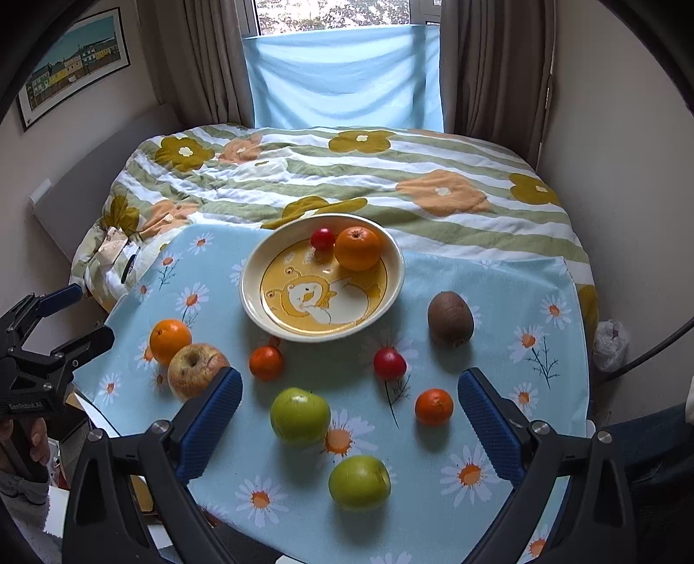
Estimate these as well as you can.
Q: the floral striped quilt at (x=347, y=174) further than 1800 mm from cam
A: nope
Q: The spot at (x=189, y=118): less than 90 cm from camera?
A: nope
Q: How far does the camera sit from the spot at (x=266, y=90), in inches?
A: Its depth is about 46.7 in.
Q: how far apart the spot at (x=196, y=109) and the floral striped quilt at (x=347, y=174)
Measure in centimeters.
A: Around 119.5 cm, point to point.
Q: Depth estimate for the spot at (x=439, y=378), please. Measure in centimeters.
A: It's about 25.6 cm away.
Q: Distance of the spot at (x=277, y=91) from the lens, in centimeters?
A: About 119.7 cm from the camera.
